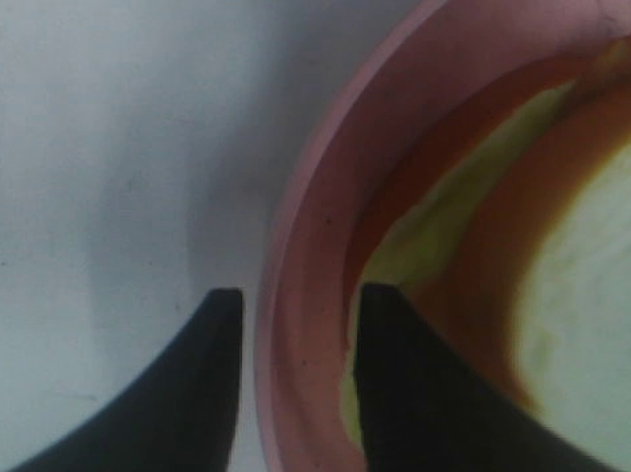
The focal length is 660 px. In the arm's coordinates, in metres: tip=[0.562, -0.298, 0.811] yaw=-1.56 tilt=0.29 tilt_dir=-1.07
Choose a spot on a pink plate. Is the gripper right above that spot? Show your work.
Pink plate: pixel (314, 270)
Where the gripper would land: (267, 281)
Gap right in the image ≈ 0.015 m
Gap up in the image ≈ -0.004 m
Image right, in the arm's axes = (cos(yaw), sin(yaw)) = (cos(-1.56), sin(-1.56)) = (0.011, -1.000)
Image up, in the arm's axes = (-sin(yaw), cos(yaw)) = (1.000, 0.011)
Move = gap right × image right + gap up × image up = 0.015 × (0.011, -1.000) + (-0.004) × (1.000, 0.011) = (-0.004, -0.015) m
Target = tip + move = (0.562, -0.298) + (-0.004, -0.015) = (0.558, -0.313) m
Distance to move = √((-0.004)² + (-0.015)²) = 0.016 m
Lined up (within 0.02 m)? 0.016 < 0.02, so yes
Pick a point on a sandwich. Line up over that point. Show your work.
Sandwich: pixel (618, 270)
Where the gripper would land: (267, 281)
Gap right in the image ≈ 0.070 m
Gap up in the image ≈ 0.005 m
Image right, in the arm's axes = (cos(yaw), sin(yaw)) = (cos(-1.56), sin(-1.56)) = (0.011, -1.000)
Image up, in the arm's axes = (-sin(yaw), cos(yaw)) = (1.000, 0.011)
Move = gap right × image right + gap up × image up = 0.070 × (0.011, -1.000) + 0.005 × (1.000, 0.011) = (0.006, -0.070) m
Target = tip + move = (0.562, -0.298) + (0.006, -0.070) = (0.568, -0.368) m
Distance to move = √(0.006² + (-0.070)²) = 0.070 m
Already lined up (within 0.02 m)? 0.070 ≥ 0.02, so no
